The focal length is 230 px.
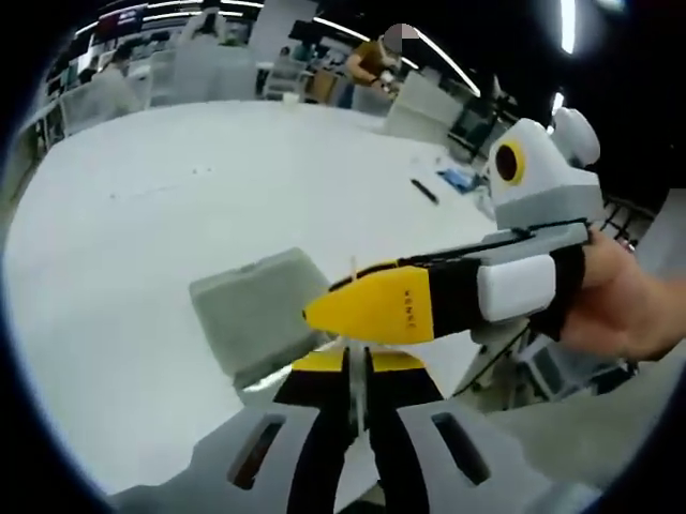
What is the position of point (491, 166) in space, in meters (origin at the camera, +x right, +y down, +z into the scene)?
(0.097, -0.058, 0.131)

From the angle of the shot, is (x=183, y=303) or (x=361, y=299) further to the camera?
(x=183, y=303)

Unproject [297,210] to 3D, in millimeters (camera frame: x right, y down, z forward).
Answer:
(-102, -72, 412)

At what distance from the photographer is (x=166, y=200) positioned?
30.0 cm

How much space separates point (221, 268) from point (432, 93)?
1.306m

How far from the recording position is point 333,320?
0.083 meters

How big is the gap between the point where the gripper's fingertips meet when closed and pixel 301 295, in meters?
0.173

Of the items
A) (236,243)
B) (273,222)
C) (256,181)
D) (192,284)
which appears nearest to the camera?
(192,284)

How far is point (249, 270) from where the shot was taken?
0.267m

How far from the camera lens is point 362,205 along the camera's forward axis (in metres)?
0.504

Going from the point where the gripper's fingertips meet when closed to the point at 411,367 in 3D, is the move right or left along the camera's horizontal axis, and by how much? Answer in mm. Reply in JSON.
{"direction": "right", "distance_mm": 26}

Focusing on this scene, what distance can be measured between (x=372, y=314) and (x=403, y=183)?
65.9 cm

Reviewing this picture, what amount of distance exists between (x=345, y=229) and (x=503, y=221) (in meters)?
0.317

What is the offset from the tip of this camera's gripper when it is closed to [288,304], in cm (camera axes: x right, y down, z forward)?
(-7.6, 1.8, 14.6)

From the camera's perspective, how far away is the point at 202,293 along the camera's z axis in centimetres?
22.0

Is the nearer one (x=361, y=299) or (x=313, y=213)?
(x=361, y=299)

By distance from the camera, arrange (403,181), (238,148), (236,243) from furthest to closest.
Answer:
(403,181), (238,148), (236,243)

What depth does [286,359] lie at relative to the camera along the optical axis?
220mm

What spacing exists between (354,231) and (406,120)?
948 mm

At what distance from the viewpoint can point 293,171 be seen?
0.492m

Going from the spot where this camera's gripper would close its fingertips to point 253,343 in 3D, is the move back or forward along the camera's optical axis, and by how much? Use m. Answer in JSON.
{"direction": "forward", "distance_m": 0.089}

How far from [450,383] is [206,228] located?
0.453 m

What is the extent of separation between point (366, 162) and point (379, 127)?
586 millimetres

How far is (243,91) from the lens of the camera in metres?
0.885

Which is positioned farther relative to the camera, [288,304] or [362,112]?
[362,112]

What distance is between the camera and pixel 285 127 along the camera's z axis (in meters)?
0.662

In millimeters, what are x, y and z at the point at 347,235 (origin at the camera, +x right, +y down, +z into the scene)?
(-9, -26, 420)
